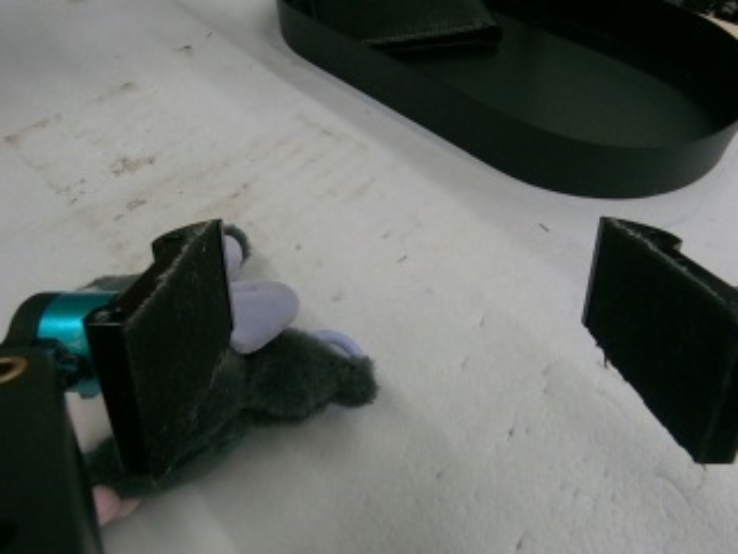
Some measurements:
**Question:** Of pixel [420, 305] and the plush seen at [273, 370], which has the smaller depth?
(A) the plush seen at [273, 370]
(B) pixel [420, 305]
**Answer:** A

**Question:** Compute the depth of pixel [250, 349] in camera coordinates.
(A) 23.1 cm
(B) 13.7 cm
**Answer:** B

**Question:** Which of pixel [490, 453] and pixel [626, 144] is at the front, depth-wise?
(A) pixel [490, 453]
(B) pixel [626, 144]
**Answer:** A

